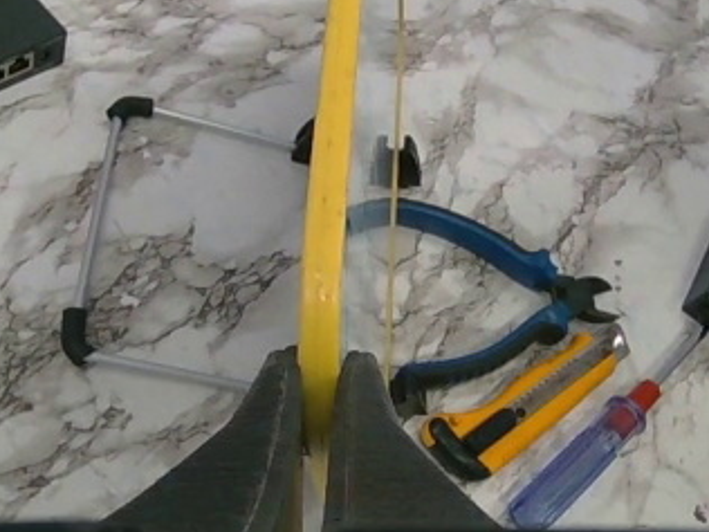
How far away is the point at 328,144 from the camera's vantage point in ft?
0.47

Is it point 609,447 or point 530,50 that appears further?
point 530,50

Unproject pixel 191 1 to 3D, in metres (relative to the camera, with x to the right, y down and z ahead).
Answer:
(-0.097, -0.158, 0.524)

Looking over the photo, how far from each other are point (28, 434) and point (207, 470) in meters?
0.31

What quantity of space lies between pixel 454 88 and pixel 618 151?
12.3 centimetres

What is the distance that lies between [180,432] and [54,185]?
138 mm

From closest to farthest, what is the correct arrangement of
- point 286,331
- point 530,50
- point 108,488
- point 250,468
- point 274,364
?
point 250,468, point 274,364, point 108,488, point 286,331, point 530,50

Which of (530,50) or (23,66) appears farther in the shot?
(530,50)

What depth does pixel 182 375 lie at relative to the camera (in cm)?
40.4

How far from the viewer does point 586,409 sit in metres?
0.47

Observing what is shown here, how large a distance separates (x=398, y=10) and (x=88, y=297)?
0.28 metres

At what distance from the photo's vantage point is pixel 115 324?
0.41m

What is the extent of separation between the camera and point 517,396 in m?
0.44

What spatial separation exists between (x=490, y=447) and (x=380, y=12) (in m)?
0.29

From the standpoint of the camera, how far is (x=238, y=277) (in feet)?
1.45

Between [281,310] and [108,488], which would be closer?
[108,488]

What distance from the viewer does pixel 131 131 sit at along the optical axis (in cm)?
46.2

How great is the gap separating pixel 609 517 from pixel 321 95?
366 millimetres

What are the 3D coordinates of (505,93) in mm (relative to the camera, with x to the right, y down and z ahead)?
(100, -115, 581)

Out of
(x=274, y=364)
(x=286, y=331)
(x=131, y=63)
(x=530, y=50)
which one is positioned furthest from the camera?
(x=530, y=50)

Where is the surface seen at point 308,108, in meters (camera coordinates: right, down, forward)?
(-0.027, -0.092, 0.513)

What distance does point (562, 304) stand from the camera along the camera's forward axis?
479mm

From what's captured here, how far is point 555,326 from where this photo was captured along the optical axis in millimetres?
471
